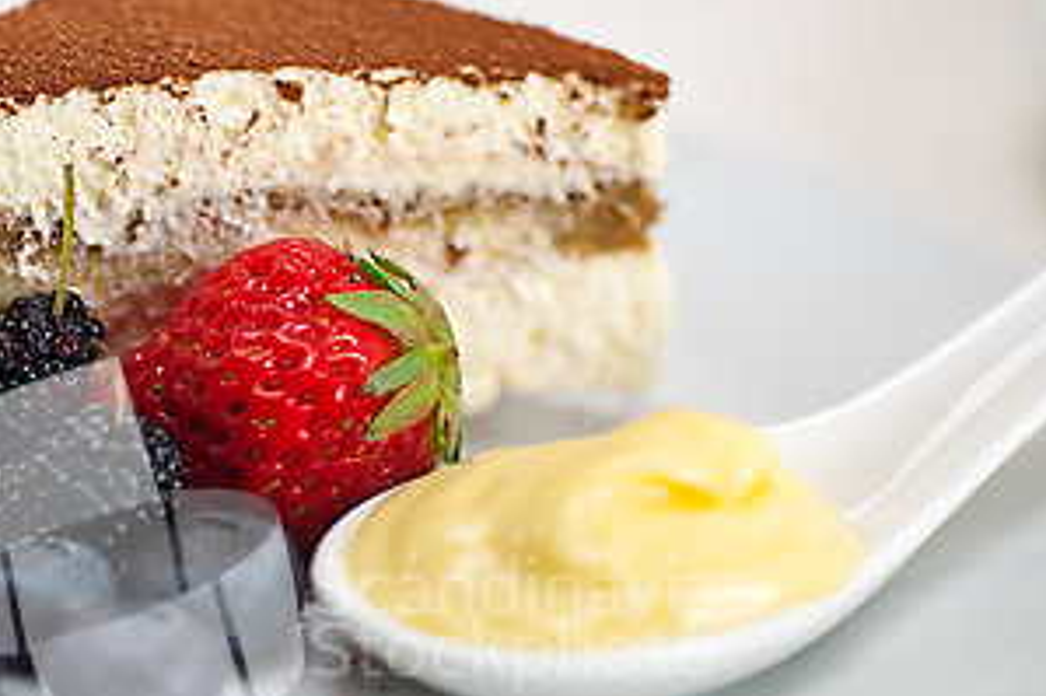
<question>how far is the vanilla cream dollop near 603,540 from the mascarpone cream layer near 229,148 in real life
I need it in mm. Return JSON.</question>
<answer>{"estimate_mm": 80}</answer>
<question>In the real world, how wide is the strawberry (mm)? Return JSON.</question>
<answer>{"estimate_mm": 32}</answer>
<question>Between the strawberry near 306,379 and the blueberry near 138,676, what's the distance (mm)? Return JSON.</question>
<answer>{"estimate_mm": 42}</answer>
<question>How big is the vanilla cream dollop along its longest side (mm)? Return JSON.</question>
<answer>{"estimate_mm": 44}</answer>
<question>How far away does the mascarpone cream layer near 229,148 sit from the point where this was shot (mm)? Return JSON.</question>
<answer>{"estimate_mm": 271}</answer>
